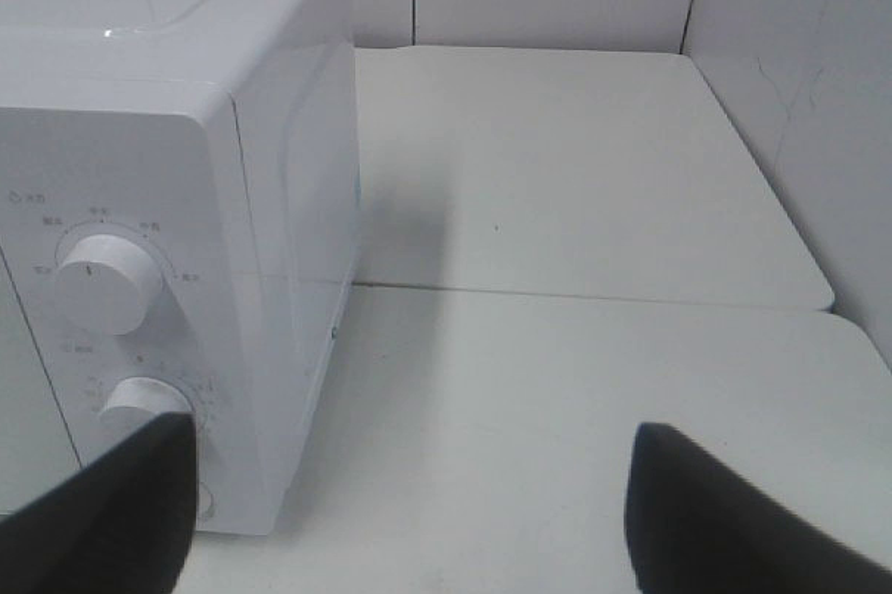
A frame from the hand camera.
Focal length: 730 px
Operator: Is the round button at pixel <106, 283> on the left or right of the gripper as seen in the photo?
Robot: Left.
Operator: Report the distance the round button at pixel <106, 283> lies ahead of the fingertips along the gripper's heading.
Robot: 0.161 m.
